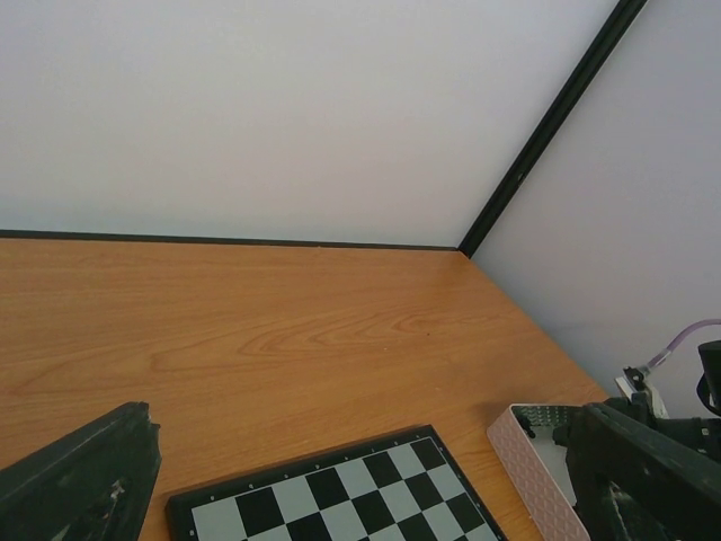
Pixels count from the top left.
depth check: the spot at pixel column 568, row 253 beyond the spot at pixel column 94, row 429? Yes
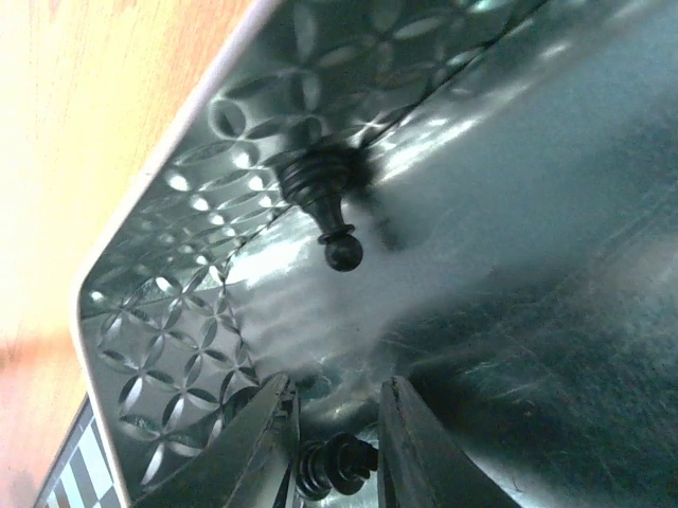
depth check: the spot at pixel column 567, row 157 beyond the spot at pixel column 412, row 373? No
